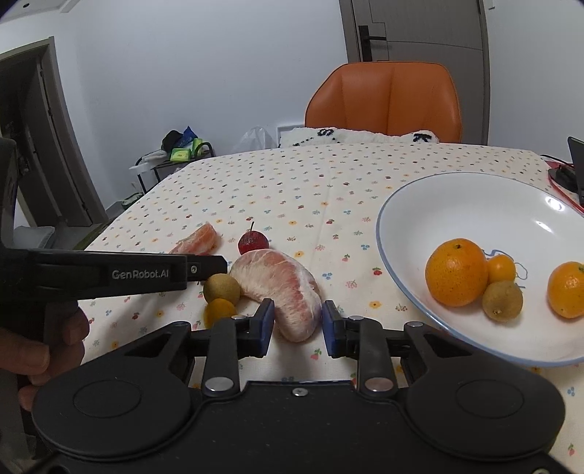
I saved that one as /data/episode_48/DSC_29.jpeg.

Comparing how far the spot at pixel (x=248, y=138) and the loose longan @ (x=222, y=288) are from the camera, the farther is the spot at pixel (x=248, y=138).
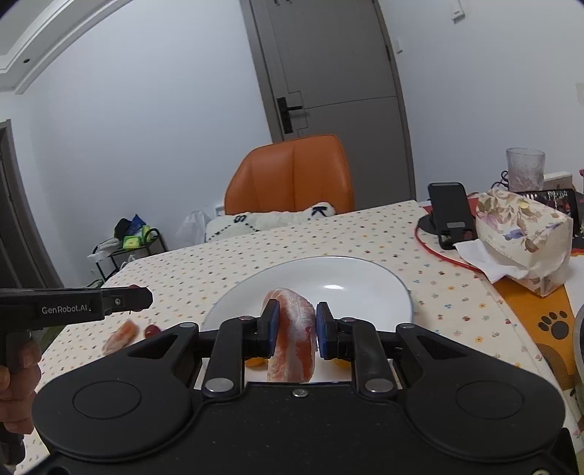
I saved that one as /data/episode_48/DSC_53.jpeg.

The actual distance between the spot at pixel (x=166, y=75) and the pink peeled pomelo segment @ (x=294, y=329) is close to 198.4 centimeters.
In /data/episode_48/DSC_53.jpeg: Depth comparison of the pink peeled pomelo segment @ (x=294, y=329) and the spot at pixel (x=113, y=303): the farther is the spot at pixel (x=113, y=303).
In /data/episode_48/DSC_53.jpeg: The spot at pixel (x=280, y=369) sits 11.7 centimeters from the camera.
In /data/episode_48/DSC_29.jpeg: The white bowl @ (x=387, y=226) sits 18.1 centimeters from the camera.
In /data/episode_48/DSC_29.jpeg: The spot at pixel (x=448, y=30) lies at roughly 103.7 centimeters from the camera.
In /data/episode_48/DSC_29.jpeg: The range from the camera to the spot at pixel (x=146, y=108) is 169.9 centimeters.
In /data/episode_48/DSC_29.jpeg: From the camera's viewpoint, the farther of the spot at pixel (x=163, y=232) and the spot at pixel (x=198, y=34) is the spot at pixel (x=198, y=34).
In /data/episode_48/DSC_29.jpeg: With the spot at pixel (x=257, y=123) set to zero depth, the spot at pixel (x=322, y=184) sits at -133.1 centimeters.
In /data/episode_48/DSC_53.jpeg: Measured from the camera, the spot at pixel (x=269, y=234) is 56.2 centimeters away.
